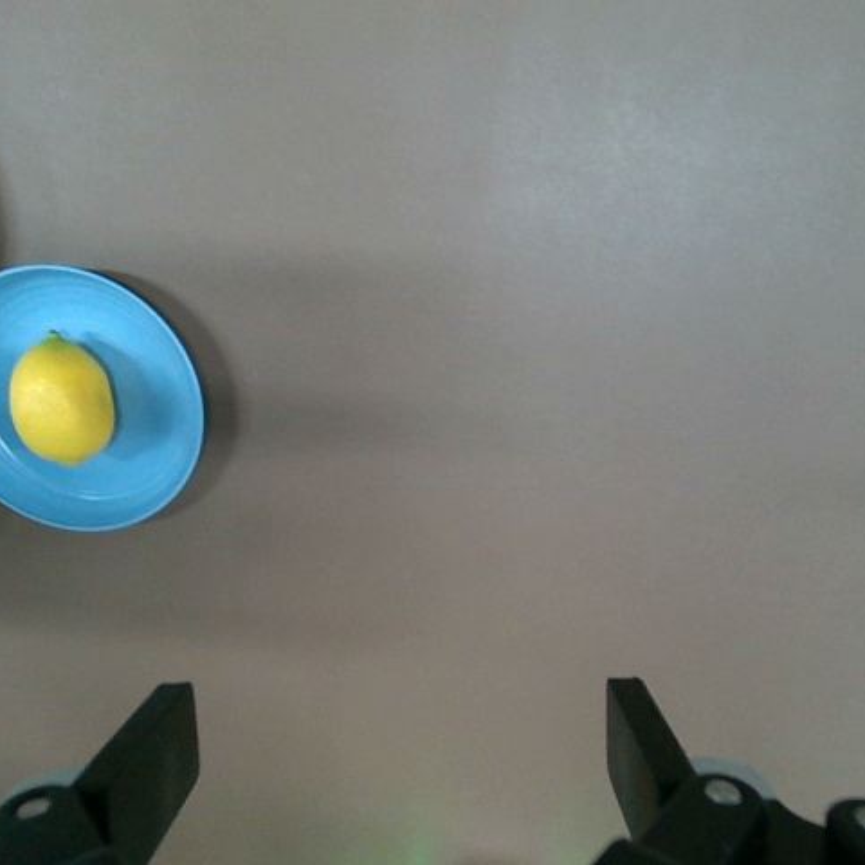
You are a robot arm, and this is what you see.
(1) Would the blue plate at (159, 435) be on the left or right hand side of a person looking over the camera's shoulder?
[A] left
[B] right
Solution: A
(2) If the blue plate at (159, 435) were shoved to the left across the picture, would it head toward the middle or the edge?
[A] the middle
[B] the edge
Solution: B
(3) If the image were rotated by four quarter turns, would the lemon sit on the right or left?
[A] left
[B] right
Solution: A
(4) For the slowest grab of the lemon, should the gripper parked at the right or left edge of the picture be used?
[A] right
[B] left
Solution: A
